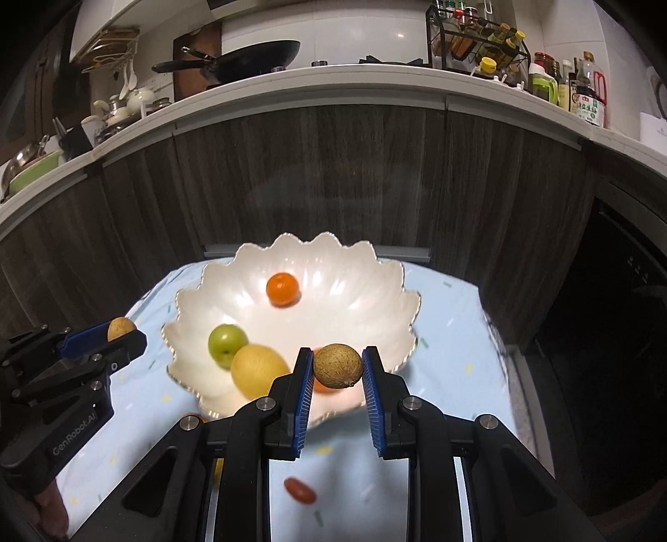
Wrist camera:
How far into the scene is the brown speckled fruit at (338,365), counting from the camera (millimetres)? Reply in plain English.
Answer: 109 mm.
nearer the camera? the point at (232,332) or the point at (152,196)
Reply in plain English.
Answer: The point at (232,332) is nearer the lens.
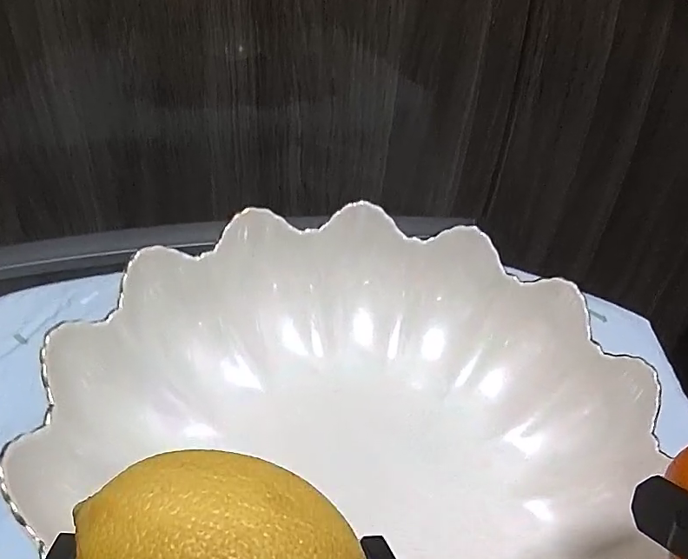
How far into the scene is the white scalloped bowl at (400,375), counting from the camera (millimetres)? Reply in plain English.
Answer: 281 mm.
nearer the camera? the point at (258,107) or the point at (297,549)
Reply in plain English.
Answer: The point at (297,549) is nearer the lens.
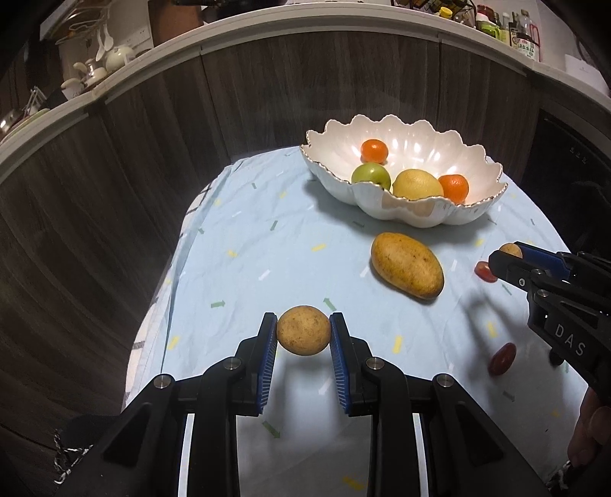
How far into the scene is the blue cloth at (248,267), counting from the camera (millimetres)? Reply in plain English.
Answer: 230 mm.
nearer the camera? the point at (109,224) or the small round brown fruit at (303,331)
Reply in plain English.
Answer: The small round brown fruit at (303,331) is nearer the lens.
